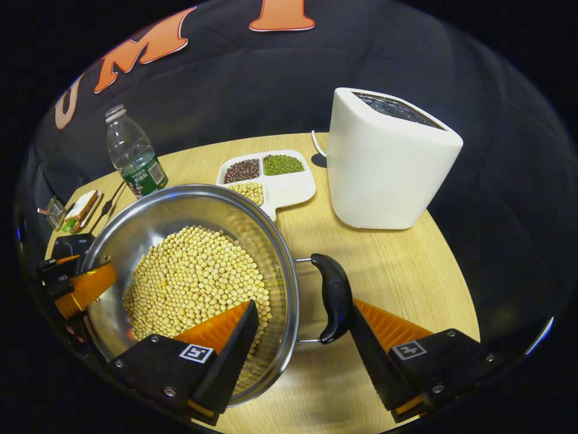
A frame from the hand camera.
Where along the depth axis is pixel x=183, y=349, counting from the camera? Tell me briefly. It's roughly 2.3 in from the lens.
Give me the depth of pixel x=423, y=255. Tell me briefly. It's about 7.5 in away.
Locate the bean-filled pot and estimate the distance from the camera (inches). x=195, y=270, 7.2 in
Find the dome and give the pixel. I can't tell, because I don't see any dome.
